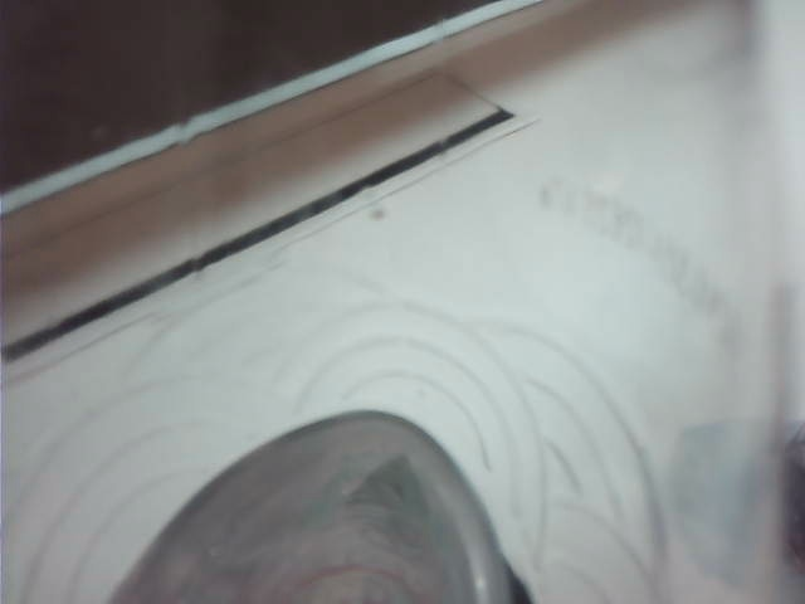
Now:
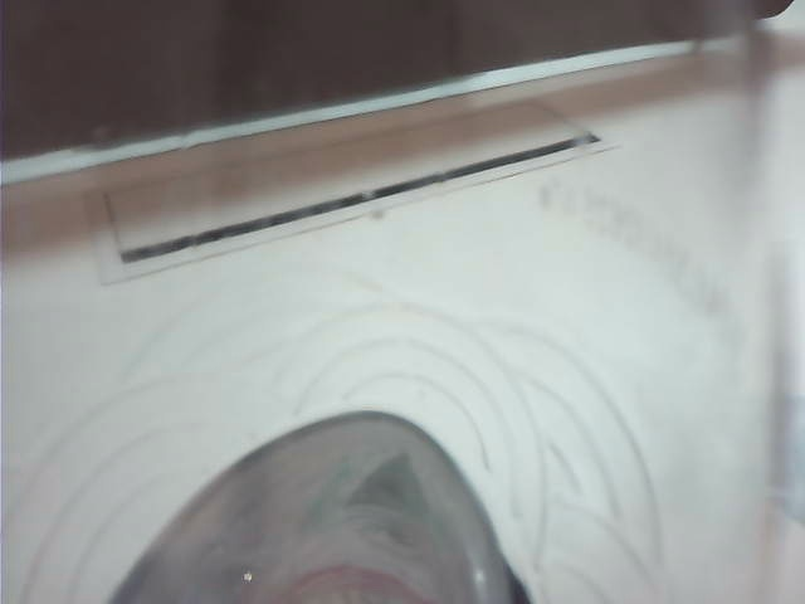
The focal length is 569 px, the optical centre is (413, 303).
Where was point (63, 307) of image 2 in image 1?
out of view
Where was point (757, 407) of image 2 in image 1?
[681, 444]
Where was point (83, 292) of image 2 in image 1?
out of view
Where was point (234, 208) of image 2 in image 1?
[115, 262]
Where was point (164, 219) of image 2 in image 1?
[37, 290]
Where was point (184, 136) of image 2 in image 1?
[49, 175]
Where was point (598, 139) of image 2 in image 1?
[511, 113]
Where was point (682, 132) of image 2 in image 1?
[600, 90]
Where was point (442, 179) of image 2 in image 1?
[345, 189]
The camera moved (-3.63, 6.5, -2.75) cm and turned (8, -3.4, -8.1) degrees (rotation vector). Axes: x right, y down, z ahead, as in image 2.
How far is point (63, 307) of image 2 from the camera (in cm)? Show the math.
Same point in image 1: out of view, so can't triangulate
Estimated depth: about 30.6 cm
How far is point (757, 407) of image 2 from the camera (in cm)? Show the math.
Same point in image 1: (681, 444)
Lens distortion: small
With the camera's turn undone = (681, 444) rotated by (-8, 3.4, 8.1) degrees = (708, 580)
Parallax in y = 580 - 407 = 173 px
Pixels from centre = 580 - 303 = 277 px
Depth = (focal length * move down - pixels from centre * move ahead) / parallax = (569 * 6.5 - 277 * (-2.75)) / 173 = (3698.5 - (-761.75)) / 173 = 4460.25 / 173 = 25.8 cm
